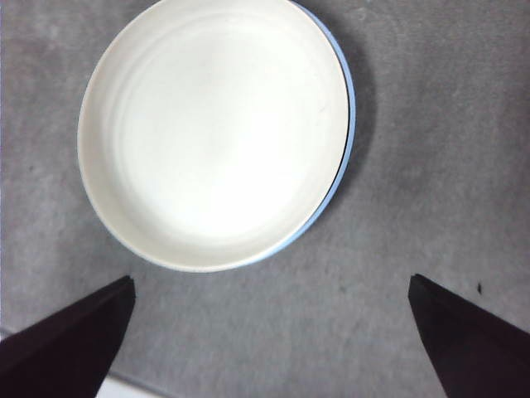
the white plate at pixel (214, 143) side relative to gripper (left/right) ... left
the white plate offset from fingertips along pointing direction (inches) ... 7
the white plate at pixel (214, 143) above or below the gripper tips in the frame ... above
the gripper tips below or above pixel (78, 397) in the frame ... above
